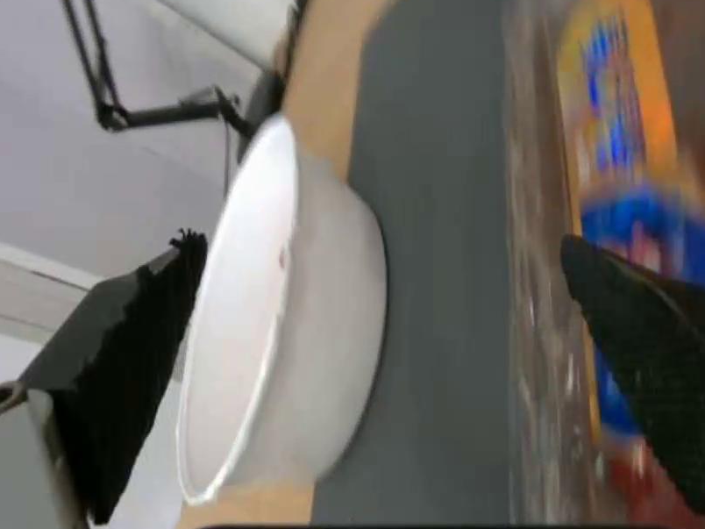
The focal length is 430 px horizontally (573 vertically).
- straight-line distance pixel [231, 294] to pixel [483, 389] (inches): 11.0
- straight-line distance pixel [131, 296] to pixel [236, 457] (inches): 7.2
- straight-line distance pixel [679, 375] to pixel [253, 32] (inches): 34.1
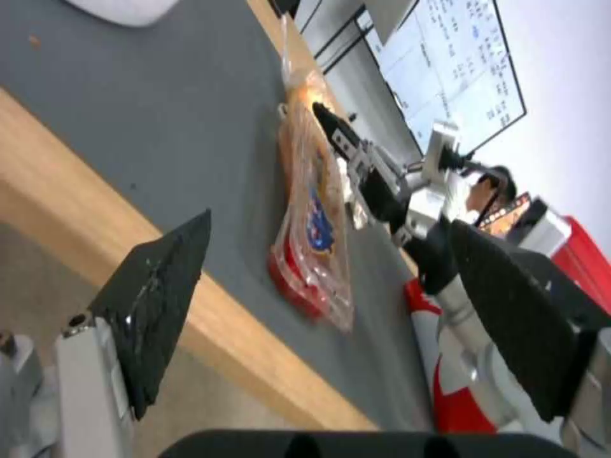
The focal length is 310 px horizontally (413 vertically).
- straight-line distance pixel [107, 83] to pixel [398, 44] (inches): 115.1
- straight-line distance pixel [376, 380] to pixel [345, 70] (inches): 113.1
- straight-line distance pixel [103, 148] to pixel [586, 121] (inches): 159.4
